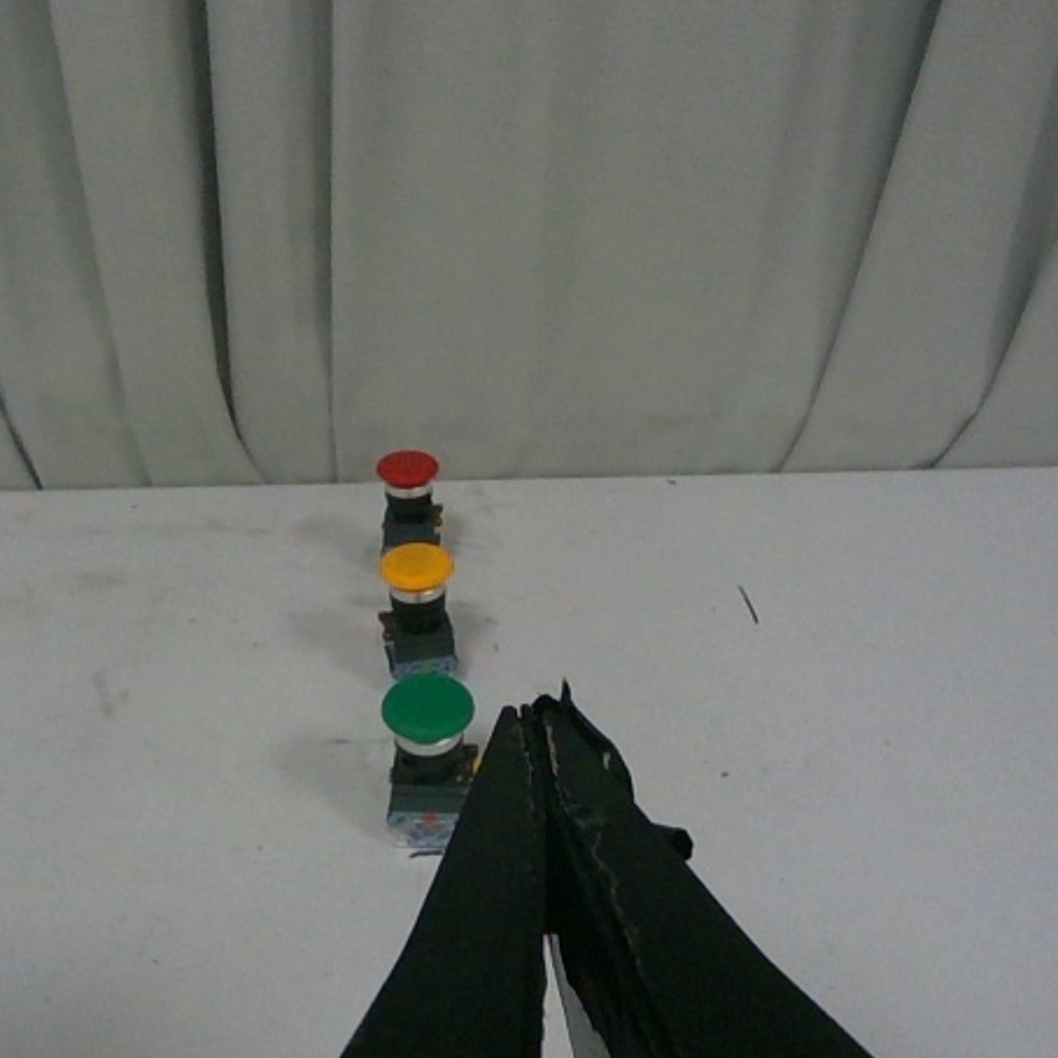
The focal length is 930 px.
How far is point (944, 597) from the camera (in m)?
0.564
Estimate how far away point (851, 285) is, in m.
0.602
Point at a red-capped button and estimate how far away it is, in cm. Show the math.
Pixel: (404, 469)
Edge pixels: (376, 469), (436, 469)
Size in pixels = 436 - 376 = 60 px
Physical size: about 3.7 cm
Distance from the camera = focal length * physical size / size in pixels = 930 * 3.7 / 60 = 57.4 cm
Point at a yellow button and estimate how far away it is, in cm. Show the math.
Pixel: (413, 565)
Edge pixels: (381, 567), (453, 567)
Size in pixels = 453 - 381 = 72 px
Physical size: about 3.7 cm
Distance from the camera = focal length * physical size / size in pixels = 930 * 3.7 / 72 = 47.8 cm
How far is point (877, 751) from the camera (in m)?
0.459
